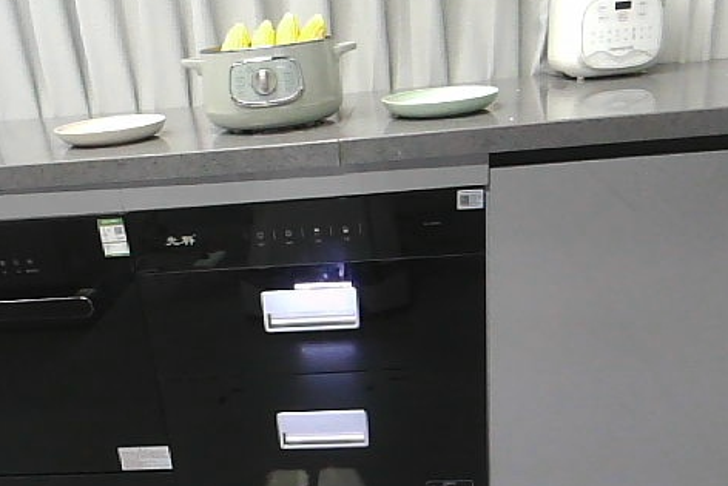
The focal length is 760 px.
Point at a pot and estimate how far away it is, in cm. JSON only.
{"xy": [275, 85], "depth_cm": 122.7}
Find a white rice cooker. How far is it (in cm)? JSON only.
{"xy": [603, 31], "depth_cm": 144.3}
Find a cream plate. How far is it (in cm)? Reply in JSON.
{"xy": [90, 128], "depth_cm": 142.3}
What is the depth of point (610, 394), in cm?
129.7
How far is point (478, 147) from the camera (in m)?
1.14
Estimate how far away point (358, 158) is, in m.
1.17
